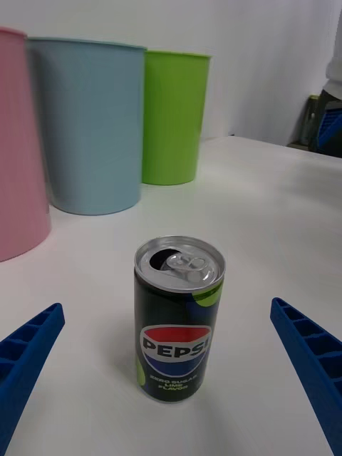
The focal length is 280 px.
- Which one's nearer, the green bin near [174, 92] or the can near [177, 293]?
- It looks like the can is nearer.
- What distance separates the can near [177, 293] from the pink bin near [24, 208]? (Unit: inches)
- I'd say 9.6 inches.
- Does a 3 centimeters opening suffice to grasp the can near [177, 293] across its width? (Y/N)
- N.
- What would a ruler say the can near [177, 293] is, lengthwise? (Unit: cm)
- Roughly 11.1 centimeters at its longest.
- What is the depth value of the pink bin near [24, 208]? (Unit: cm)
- 31.2 centimeters or so.
